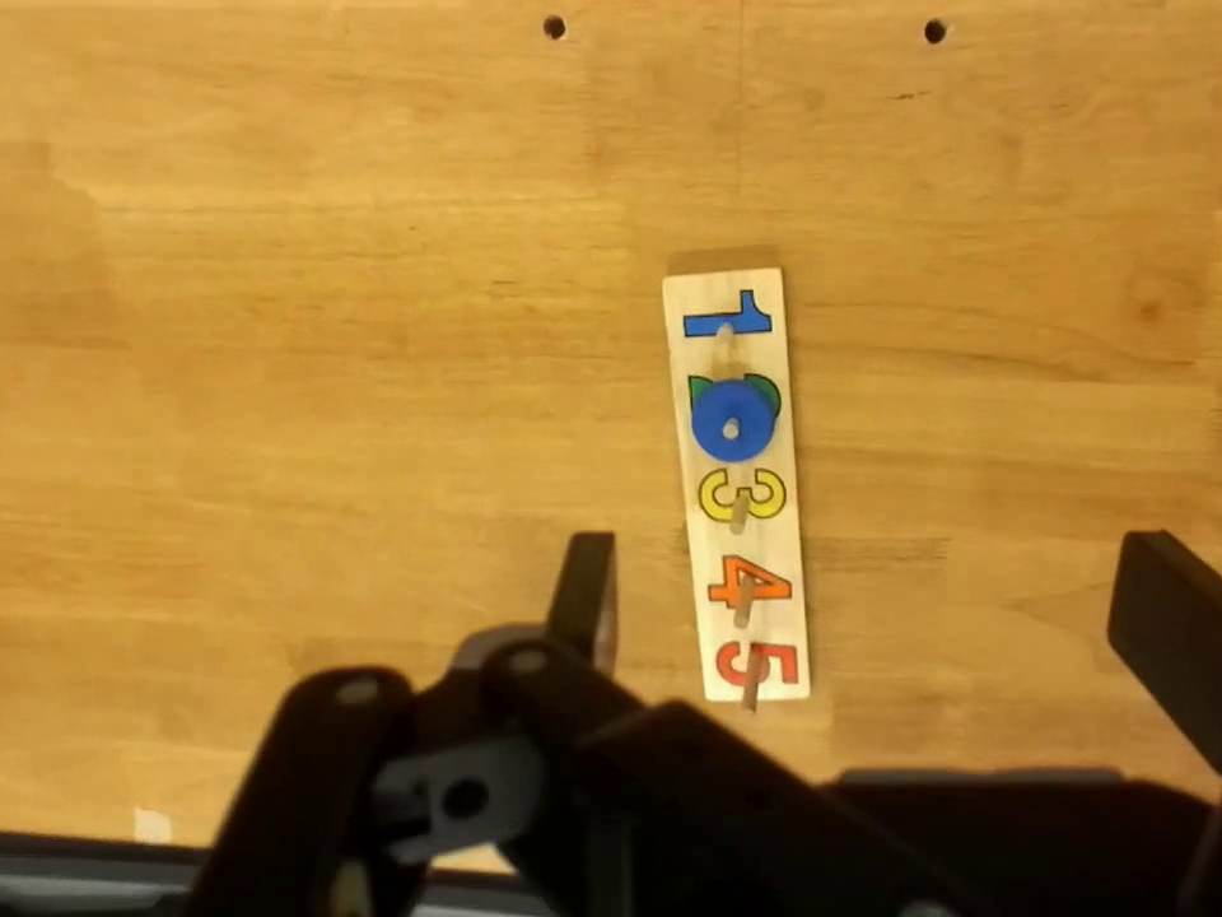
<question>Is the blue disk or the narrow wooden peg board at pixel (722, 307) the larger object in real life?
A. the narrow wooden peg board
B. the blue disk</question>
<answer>A</answer>
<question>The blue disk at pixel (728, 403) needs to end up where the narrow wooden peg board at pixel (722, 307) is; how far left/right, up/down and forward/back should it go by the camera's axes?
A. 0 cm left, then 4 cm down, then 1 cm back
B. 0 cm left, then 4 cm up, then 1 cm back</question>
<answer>B</answer>
